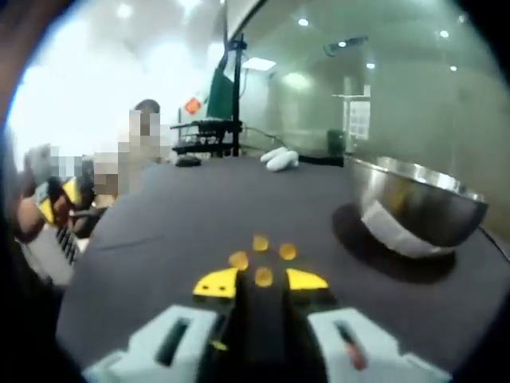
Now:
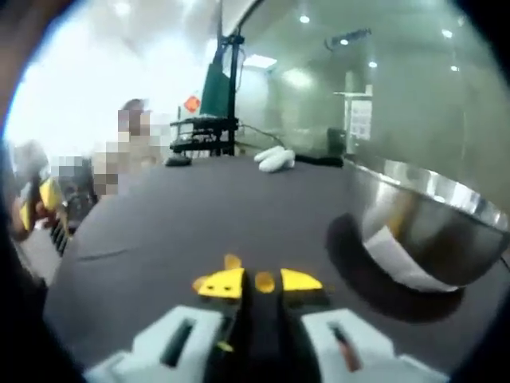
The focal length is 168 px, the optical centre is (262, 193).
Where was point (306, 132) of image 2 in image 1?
[306, 134]
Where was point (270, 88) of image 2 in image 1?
[271, 92]
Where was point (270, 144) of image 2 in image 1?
[272, 146]
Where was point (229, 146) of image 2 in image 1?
[233, 148]
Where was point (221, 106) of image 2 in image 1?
[226, 109]
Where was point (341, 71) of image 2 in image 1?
[339, 75]
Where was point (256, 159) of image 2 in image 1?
[262, 159]
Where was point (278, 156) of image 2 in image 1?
[283, 156]
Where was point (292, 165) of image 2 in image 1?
[296, 164]
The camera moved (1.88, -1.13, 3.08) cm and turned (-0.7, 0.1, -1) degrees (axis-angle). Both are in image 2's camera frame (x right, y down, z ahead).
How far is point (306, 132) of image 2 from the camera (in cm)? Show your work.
Match in image 1: (306, 134)
Lens distortion: small
With the camera's turn undone = (306, 134) rotated by (0.7, -0.1, 1) degrees = (307, 132)
Shift in x = 307 - 306 = 1 px, too small to triangulate
Depth ≈ 74.0 cm
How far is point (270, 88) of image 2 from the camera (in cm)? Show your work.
Match in image 1: (271, 92)
Lens distortion: too large to triangulate
Depth ≈ 93.1 cm
